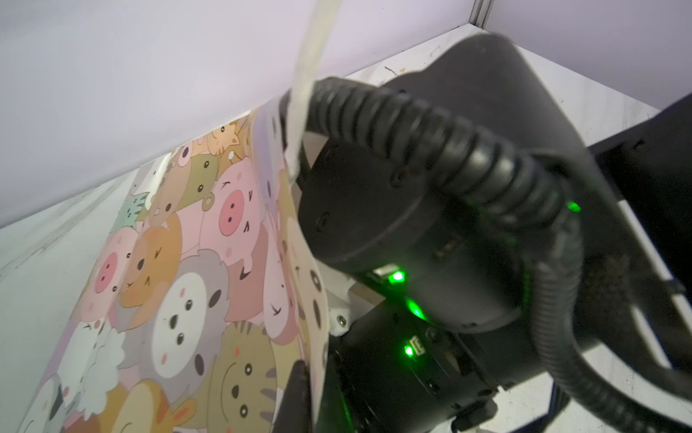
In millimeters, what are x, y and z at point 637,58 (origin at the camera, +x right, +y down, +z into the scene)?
(530, -271, 596)

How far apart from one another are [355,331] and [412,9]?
26.92 inches

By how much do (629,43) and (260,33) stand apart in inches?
26.51

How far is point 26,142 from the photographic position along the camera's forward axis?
357 mm

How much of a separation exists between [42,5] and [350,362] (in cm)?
48.3

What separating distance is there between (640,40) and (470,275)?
30.18 inches

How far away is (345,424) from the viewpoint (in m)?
0.07

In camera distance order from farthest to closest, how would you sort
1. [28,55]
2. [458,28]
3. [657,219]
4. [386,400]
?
1. [458,28]
2. [28,55]
3. [386,400]
4. [657,219]

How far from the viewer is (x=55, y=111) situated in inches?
14.10

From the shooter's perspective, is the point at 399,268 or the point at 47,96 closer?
the point at 399,268

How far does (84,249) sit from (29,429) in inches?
7.59

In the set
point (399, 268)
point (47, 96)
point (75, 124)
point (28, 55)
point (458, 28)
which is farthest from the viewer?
point (458, 28)

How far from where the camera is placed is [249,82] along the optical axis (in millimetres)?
507

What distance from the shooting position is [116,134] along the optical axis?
16.61 inches

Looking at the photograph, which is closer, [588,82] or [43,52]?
[43,52]

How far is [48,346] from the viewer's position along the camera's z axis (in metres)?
0.29

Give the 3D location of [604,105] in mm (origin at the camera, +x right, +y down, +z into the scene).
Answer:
(439, -179, 552)

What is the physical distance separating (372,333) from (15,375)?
404mm

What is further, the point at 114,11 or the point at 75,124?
the point at 75,124

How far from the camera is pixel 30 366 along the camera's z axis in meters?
0.28

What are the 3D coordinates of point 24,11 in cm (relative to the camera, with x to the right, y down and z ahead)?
(-36.7, -21.8, 28.9)

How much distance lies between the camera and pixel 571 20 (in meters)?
0.64

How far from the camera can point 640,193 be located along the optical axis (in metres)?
0.12
